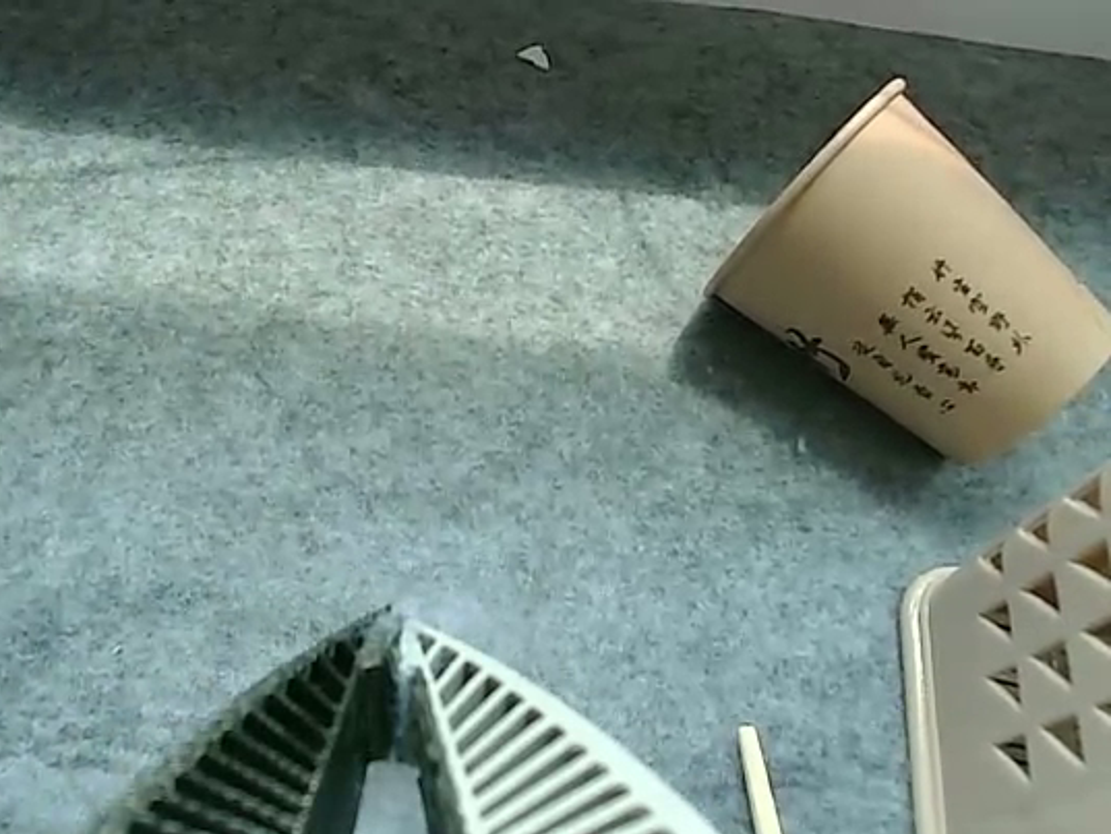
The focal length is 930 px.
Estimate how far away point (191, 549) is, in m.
0.22
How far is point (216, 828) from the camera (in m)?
0.09
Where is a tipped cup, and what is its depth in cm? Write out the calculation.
Pixel: (915, 280)
Edges: (795, 178), (1043, 425)
Apparent span = sqrt((1043 - 795)^2 + (425 - 178)^2) = 350 px
Actual span ≈ 8.8 cm
Distance = focal length * actual span / apparent span = 930 * 8.8 / 350 = 23.4 cm
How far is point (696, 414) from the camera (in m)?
0.27
